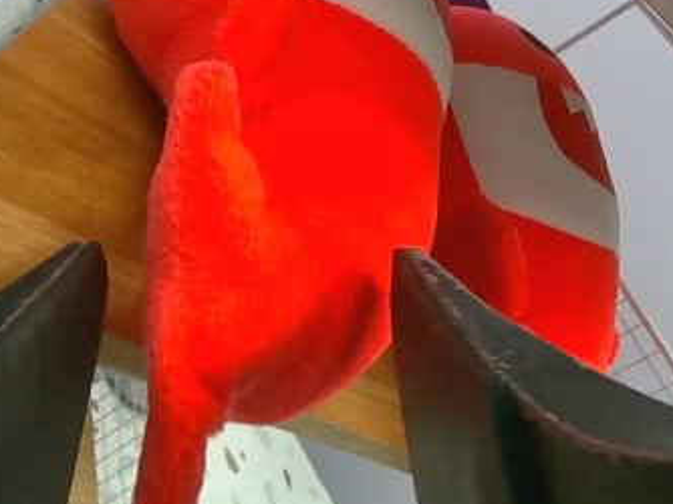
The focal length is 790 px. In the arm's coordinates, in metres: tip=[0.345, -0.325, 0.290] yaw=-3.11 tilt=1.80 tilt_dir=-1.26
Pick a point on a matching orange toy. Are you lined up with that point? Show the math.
Matching orange toy: pixel (279, 5)
Spot straight below the gripper: (245, 267)
Error right in the picture ≈ -0.024 m, ignoring height (the point only appears right of the landing spot because of the viewpoint)
Error up in the picture ≈ 0.046 m
Picture right, in the arm's axes = (cos(yaw), sin(yaw)) = (cos(-3.11), sin(-3.11)) = (-1.000, -0.032)
Picture up, in the arm's axes = (-sin(yaw), cos(yaw)) = (0.032, -1.000)
Move = error right · picture right + error up · picture up = -0.024 · (-1.000, -0.032) + 0.046 · (0.032, -1.000) = (0.025, -0.045) m
Target = tip + move = (0.345, -0.325) + (0.025, -0.045) = (0.370, -0.370) m
Distance to move = √(0.025² + (-0.045)²) = 0.051 m
Lined up (within 0.02 m)? 0.051 ≥ 0.02, so no
